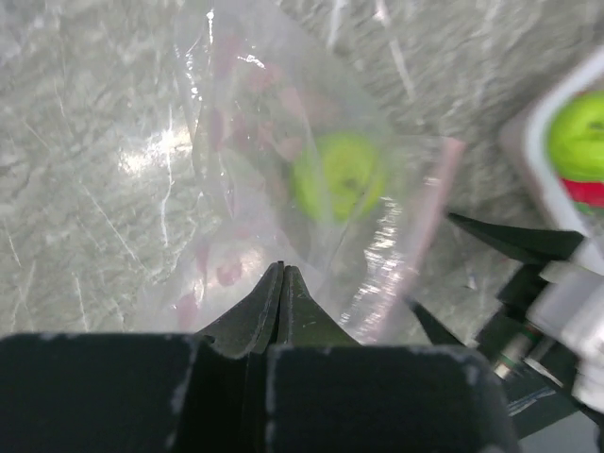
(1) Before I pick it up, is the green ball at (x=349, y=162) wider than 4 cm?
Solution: Yes
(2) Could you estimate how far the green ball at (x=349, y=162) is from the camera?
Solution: 14 in
